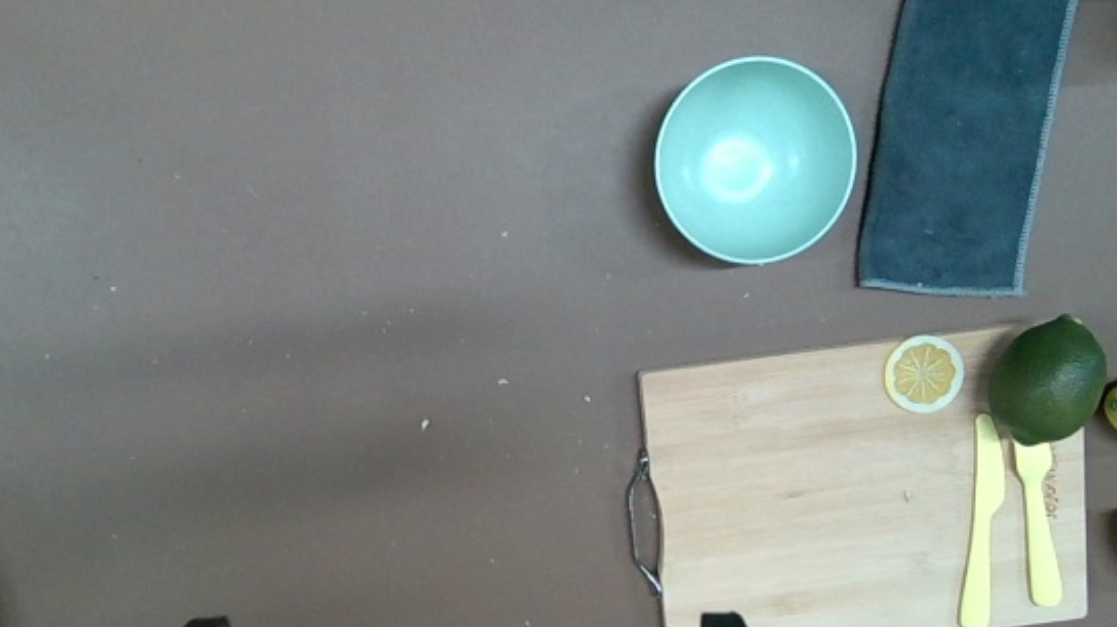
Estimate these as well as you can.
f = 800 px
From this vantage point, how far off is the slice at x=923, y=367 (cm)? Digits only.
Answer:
57.7
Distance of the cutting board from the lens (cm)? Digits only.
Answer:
59.4
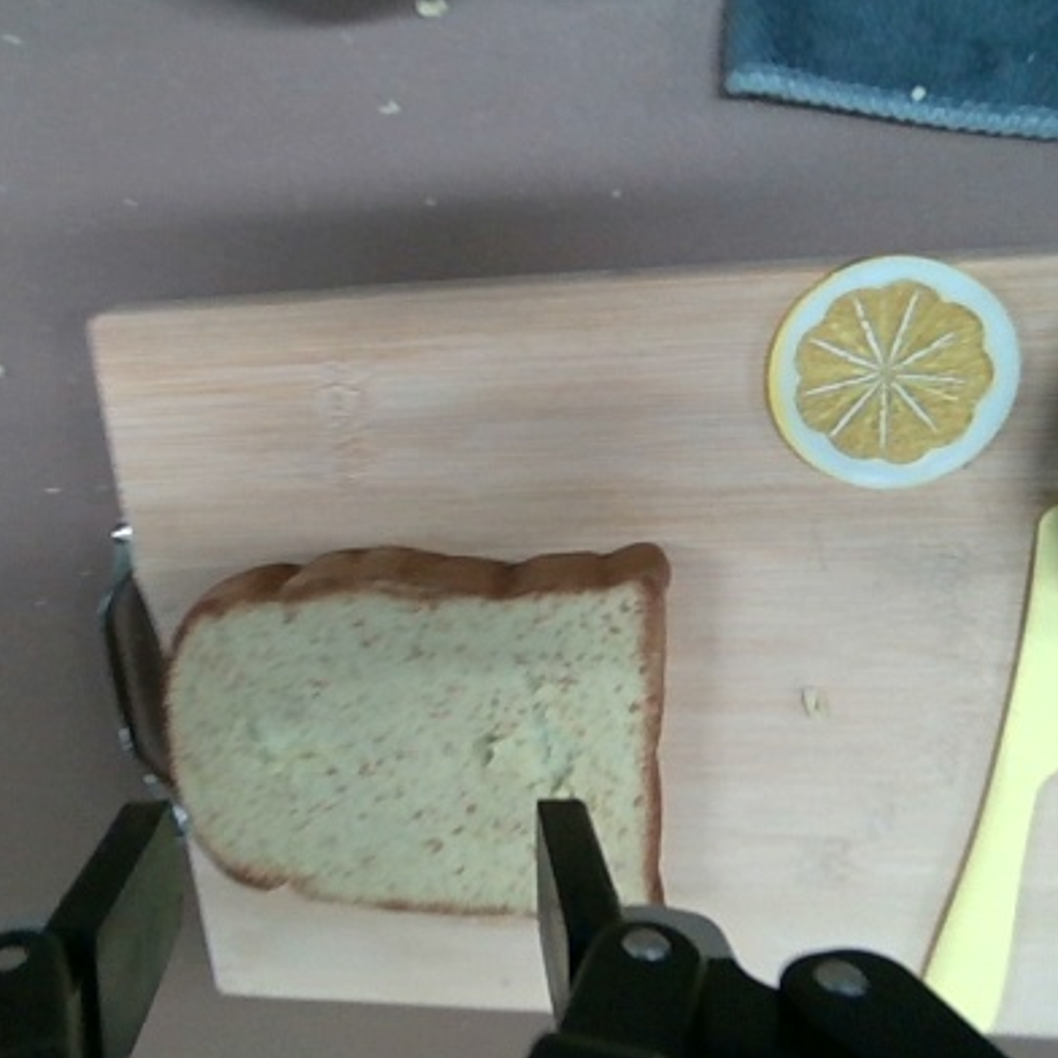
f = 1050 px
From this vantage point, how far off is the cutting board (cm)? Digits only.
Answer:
27.8
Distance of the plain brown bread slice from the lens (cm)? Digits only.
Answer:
29.4
